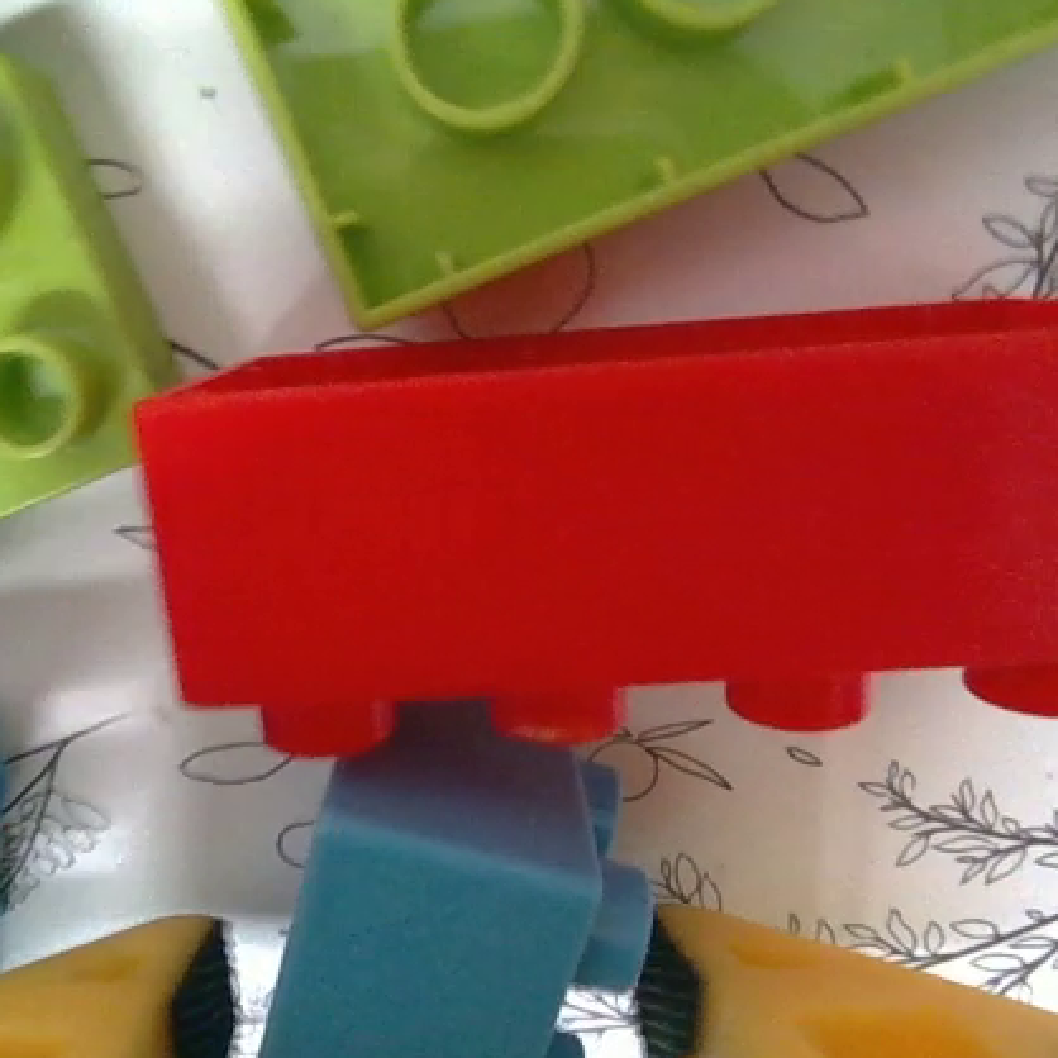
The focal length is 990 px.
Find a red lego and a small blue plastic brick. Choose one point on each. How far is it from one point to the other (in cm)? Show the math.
Red lego: at (801, 504), depth ≈ 5.5 cm
Small blue plastic brick: at (461, 897), depth ≈ 6.8 cm
Difference in the image plane ≈ 3.2 cm
Depth difference = 6.8 − 5.5 = 1.3 cm
Total distance = √(difference in the image plane² + depth difference²) = √(3.2² + 1.3²) = 3.5 cm
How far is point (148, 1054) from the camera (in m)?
0.068
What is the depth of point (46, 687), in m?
0.096
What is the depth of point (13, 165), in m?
0.073
